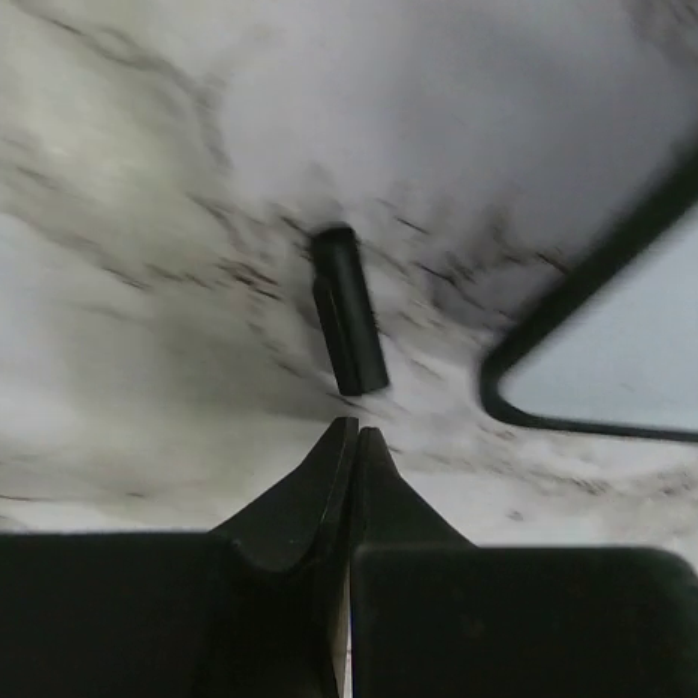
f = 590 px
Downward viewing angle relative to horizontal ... 58°
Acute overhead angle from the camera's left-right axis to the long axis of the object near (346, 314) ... 78°
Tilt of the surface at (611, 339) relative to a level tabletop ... 31°
